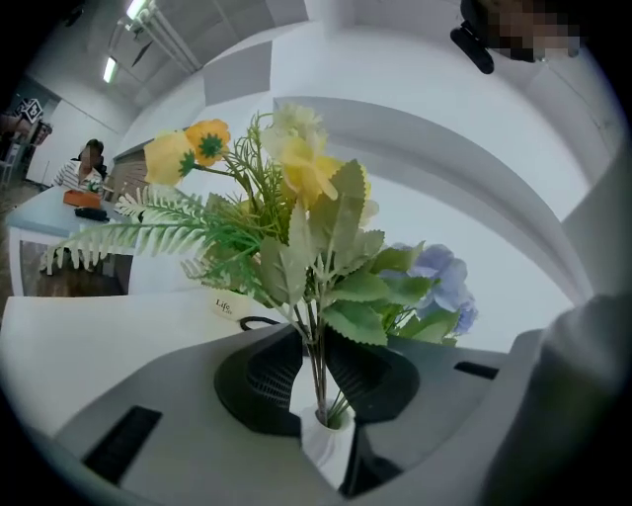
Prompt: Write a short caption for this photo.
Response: A colorful floral arrangement seen up close by a gripper camera.

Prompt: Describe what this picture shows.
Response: A bunch of yellow, white and bluish-purple flowers with green leaves stands in a white vase between dark gripper jaws, with a white room and a person in a striped top in the background.

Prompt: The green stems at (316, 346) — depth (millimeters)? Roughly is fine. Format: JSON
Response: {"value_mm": 94}

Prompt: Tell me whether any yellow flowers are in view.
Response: Yes, there are.

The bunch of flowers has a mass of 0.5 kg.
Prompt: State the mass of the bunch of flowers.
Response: The bunch of flowers has a mass of 0.5 kg.

